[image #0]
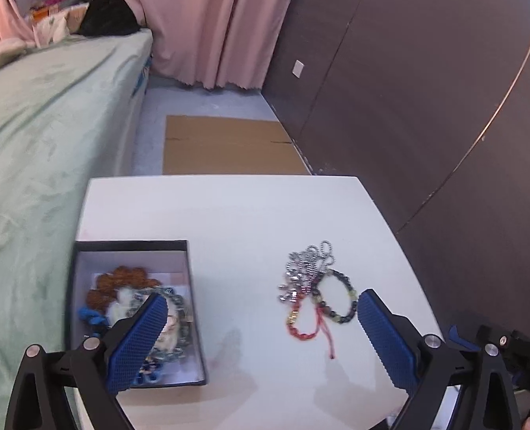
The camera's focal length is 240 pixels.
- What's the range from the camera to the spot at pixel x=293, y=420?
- That's 161 millimeters.
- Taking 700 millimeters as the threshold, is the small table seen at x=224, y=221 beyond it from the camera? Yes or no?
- no
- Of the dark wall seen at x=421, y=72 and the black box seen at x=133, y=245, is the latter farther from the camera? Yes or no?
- no
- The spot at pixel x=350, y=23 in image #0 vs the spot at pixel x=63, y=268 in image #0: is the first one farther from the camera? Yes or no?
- yes
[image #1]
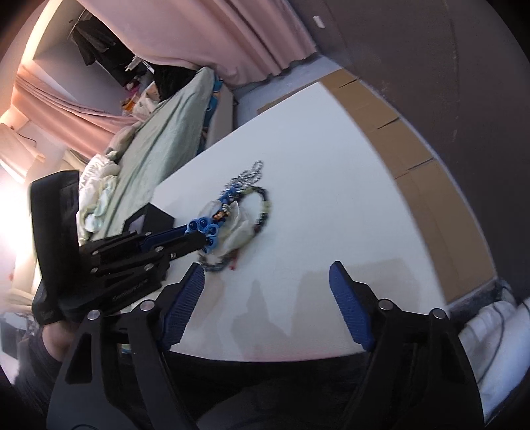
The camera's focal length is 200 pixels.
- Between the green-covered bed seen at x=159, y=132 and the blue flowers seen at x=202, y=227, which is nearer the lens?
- Pretty sure it's the blue flowers.
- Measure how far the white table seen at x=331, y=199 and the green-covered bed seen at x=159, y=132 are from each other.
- I'd say 868 millimeters.
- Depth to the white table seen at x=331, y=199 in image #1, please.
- Somewhere near 187 millimeters.
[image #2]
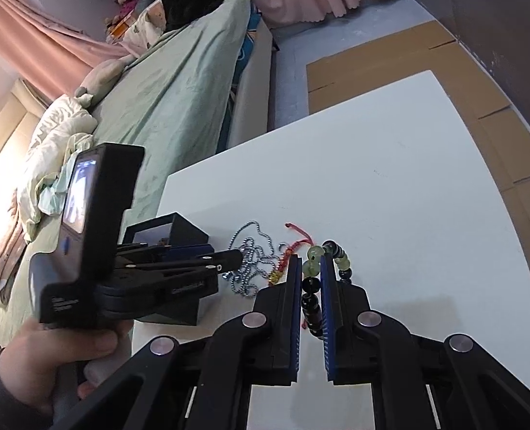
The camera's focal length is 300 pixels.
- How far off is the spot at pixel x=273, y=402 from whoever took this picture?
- Roughly 220 millimeters from the viewpoint.
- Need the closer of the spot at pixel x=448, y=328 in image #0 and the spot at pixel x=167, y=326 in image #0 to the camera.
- It looks like the spot at pixel x=167, y=326 in image #0 is nearer.
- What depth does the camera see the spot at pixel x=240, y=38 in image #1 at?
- The spot at pixel x=240, y=38 in image #1 sits about 1091 millimeters away.
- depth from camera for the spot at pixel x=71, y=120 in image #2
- About 1111 millimeters.
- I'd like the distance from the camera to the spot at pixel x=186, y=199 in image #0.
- 294 millimeters from the camera.
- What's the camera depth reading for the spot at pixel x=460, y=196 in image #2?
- Depth: 213 millimeters.
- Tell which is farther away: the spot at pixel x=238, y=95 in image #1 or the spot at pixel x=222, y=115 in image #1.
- The spot at pixel x=238, y=95 in image #1, by depth.
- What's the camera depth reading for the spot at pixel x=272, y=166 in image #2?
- It's about 368 millimeters away.
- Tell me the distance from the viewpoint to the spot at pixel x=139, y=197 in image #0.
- The depth is 274 millimeters.
